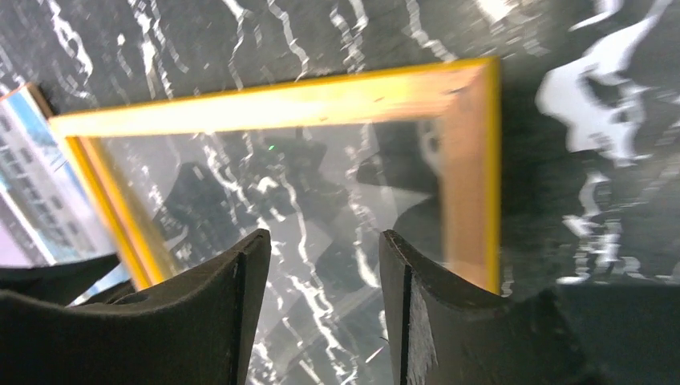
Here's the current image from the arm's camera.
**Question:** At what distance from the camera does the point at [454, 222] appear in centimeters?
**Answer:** 15.4 cm

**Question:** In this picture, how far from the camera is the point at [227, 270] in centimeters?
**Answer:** 9.5 cm

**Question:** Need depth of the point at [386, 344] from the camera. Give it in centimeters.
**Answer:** 21.8 cm

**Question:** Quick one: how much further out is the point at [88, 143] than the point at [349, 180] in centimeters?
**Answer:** 13.0 cm

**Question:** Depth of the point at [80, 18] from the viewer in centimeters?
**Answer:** 23.1 cm

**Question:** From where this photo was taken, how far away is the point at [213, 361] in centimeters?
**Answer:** 7.9 cm

